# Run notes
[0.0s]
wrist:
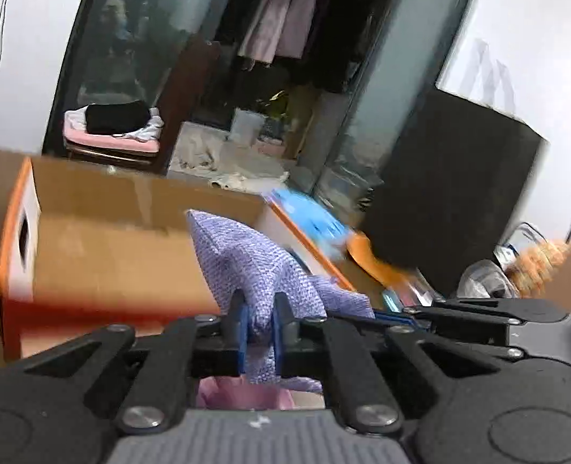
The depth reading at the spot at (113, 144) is 1.44 m.
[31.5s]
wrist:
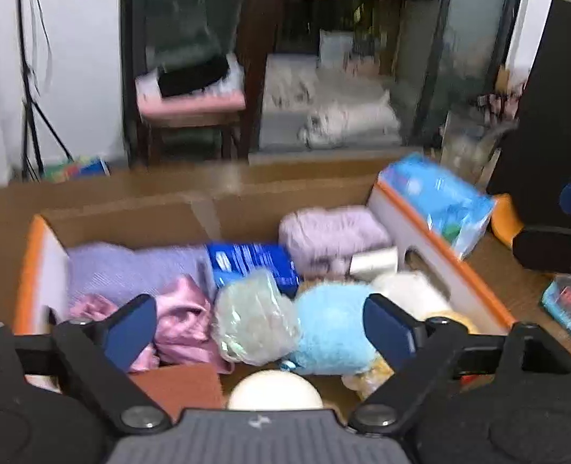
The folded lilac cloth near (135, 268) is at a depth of 0.31 m.
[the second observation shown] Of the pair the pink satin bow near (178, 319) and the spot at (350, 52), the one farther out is the spot at (350, 52).
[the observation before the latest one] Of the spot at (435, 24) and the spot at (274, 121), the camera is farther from the spot at (274, 121).
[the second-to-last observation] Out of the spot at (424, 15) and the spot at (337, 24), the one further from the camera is the spot at (337, 24).
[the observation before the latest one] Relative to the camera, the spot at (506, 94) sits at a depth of 2.50 m.
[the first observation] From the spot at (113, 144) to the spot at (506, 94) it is 2.63 m.
